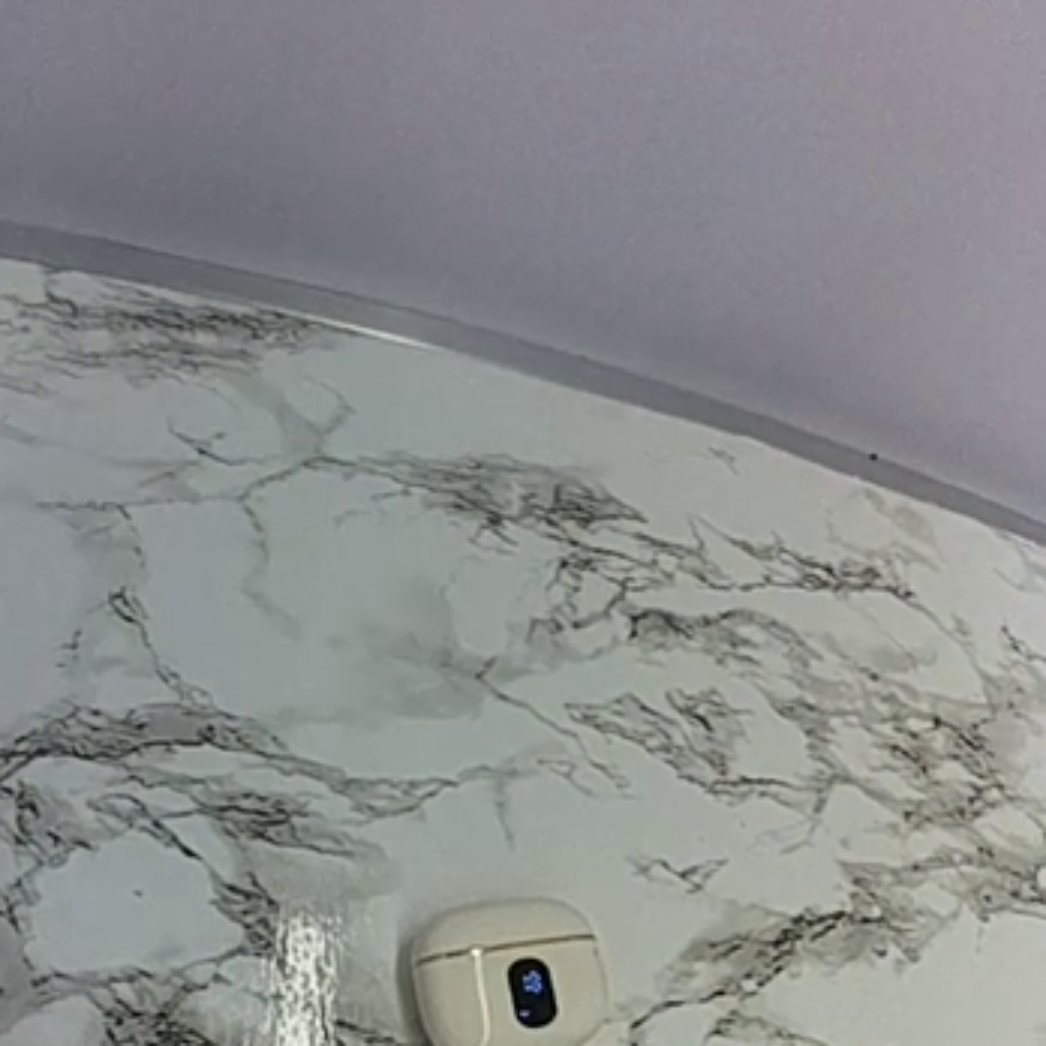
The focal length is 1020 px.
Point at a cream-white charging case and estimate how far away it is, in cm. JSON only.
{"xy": [512, 987], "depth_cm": 25.8}
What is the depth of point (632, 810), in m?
0.329
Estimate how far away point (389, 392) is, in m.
0.379
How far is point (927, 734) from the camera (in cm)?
40.6
